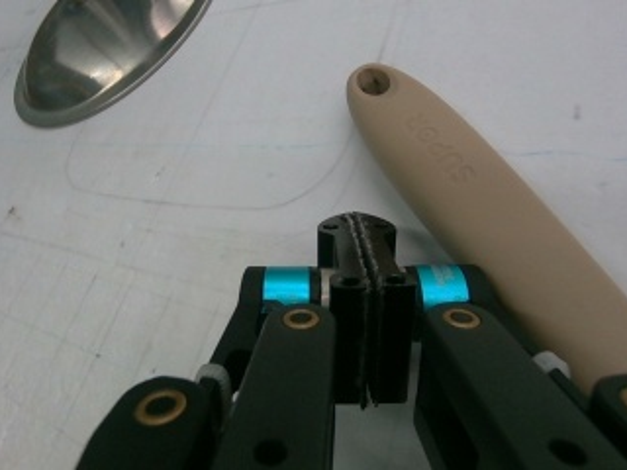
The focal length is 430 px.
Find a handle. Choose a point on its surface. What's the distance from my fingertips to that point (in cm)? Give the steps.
Where the fingertips would meet: at (343, 258), depth ≈ 11.2 cm
Handle: at (482, 196), depth ≈ 7.8 cm
Forward = object depth - fingertip depth = 7.8 - 11.2 = -3.4 cm
Right of the fingertips ≈ 2.3 cm
Down from the fingertips ≈ -1.3 cm
Total distance = √(forward² + right² + down²) = √((-3.4)² + 2.3² + (-1.3)²) = 4.3 cm
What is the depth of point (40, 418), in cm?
13.6
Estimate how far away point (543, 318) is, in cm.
7.1
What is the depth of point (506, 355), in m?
0.058
